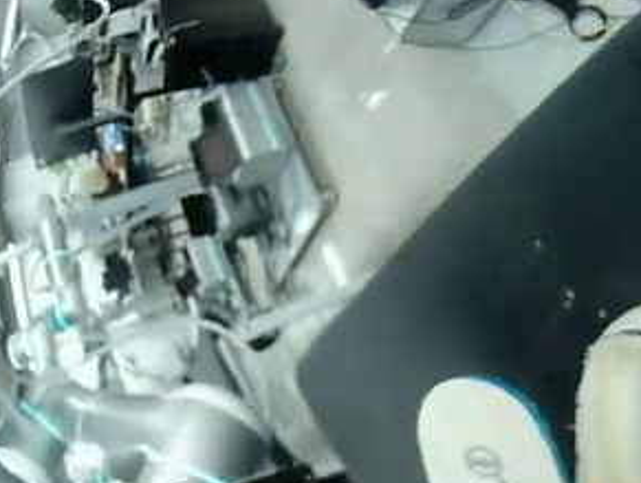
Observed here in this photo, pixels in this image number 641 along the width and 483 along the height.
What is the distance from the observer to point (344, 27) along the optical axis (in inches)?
63.54

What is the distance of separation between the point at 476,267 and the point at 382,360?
0.194m

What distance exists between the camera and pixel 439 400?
0.153 meters

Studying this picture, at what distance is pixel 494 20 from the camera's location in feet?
3.114

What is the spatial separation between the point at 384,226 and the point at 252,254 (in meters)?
1.354

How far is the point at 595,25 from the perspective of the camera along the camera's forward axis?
29.18 inches

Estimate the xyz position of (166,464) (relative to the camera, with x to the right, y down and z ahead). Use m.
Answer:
(-0.134, 0.163, 0.327)

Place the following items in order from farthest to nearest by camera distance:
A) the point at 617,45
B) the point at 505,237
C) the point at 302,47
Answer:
1. the point at 302,47
2. the point at 505,237
3. the point at 617,45

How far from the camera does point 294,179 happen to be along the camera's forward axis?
80.54 inches

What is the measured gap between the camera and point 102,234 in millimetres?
2055

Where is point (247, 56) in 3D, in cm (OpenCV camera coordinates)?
(-39.4, -85.8, 207.1)

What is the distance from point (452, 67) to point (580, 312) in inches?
43.32

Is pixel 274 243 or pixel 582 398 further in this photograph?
pixel 274 243

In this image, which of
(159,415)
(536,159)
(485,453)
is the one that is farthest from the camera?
(159,415)

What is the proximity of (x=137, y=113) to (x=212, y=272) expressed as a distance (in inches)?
55.55

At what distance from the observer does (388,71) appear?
1.444 m

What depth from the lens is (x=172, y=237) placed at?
3.900 metres

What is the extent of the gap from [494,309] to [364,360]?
226 mm

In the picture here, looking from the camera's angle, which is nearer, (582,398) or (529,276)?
(582,398)

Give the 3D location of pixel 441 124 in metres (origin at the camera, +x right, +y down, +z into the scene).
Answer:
(0.330, -0.341, 1.287)

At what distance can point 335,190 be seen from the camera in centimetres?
189.2

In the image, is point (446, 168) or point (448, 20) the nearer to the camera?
point (448, 20)

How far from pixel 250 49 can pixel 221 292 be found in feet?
5.799
